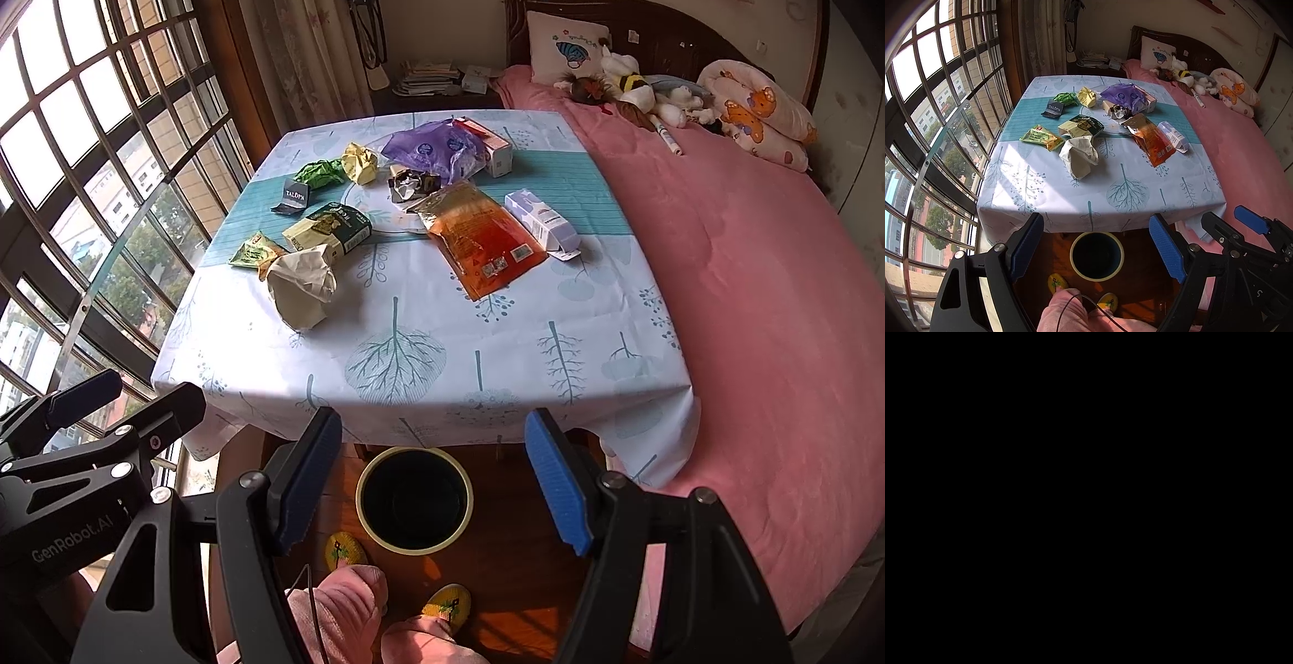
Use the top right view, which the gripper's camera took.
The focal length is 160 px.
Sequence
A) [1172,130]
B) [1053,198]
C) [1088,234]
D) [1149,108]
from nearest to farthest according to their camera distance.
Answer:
[1053,198] < [1172,130] < [1149,108] < [1088,234]

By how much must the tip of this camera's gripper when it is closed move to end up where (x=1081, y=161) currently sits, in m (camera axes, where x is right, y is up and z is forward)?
(-0.029, 0.058, 0.192)

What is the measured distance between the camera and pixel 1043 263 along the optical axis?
0.758 metres

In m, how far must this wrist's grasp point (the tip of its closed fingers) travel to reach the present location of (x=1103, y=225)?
0.230

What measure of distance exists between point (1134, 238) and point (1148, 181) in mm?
658

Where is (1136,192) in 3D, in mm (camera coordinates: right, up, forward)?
(93, -43, 340)

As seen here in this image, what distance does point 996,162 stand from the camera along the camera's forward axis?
0.359m

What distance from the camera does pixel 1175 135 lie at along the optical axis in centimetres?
40.7

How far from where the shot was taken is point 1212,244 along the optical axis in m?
0.407

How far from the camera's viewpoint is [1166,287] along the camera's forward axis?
0.704 meters

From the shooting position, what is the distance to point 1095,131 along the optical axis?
396 millimetres

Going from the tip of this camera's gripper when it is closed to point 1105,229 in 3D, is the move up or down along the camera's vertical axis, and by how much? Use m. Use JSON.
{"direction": "down", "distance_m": 0.104}

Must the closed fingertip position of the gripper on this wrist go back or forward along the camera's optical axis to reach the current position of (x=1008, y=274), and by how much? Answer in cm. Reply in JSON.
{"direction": "back", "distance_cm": 6.8}

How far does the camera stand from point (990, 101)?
681mm

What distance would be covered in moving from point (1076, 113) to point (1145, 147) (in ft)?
0.820

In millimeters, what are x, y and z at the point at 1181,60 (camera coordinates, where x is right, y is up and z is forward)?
(974, 1245, 1216)

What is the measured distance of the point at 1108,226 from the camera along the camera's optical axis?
35.3 cm

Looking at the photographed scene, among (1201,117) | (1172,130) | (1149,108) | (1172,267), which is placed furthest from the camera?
(1201,117)

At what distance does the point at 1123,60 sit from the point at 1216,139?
1.227m

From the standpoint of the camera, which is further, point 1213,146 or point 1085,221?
point 1213,146

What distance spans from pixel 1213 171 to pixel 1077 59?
55.91 inches

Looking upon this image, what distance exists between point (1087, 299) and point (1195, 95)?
1.660 meters

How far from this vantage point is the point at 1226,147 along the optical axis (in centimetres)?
70.7

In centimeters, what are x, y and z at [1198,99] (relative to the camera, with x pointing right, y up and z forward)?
(84.8, 59.1, 97.7)

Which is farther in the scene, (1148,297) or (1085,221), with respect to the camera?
(1148,297)

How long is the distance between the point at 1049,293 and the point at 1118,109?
3.092 ft

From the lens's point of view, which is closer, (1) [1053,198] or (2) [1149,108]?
(1) [1053,198]
